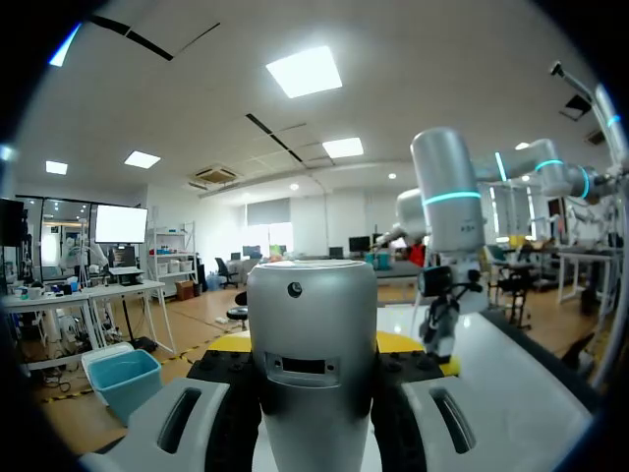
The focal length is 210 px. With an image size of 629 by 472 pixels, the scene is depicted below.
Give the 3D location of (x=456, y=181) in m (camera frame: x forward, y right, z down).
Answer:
(0.235, 0.190, -0.086)

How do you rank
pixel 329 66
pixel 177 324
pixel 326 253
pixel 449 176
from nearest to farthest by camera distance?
pixel 449 176
pixel 329 66
pixel 177 324
pixel 326 253

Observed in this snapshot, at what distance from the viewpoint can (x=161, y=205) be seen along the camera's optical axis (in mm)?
3773

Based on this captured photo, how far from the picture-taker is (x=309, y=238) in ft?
17.585

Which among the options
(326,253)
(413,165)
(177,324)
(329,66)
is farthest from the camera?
(326,253)

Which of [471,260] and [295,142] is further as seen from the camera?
[295,142]

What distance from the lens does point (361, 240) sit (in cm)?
483.9

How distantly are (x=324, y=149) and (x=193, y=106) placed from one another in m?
2.282

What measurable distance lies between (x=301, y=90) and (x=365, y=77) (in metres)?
0.672

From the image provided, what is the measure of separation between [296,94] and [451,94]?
1793 millimetres

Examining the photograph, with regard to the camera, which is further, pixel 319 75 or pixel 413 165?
pixel 413 165

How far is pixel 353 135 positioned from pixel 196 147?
2444mm

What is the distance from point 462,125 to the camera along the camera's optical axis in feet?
7.049

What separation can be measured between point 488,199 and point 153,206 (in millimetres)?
8154

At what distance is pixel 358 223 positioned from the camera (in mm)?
5152

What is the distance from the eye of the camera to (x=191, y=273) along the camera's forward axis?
4288 millimetres

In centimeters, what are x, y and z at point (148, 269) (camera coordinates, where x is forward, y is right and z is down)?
(333.5, -365.3, 57.2)

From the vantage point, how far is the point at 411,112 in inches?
83.58

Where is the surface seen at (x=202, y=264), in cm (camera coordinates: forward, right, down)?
(479.3, -302.0, 54.0)

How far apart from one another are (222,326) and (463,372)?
2805mm

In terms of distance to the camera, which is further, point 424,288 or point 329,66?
point 329,66

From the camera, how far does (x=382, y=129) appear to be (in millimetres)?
2622

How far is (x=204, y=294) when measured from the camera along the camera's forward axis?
416.3 centimetres
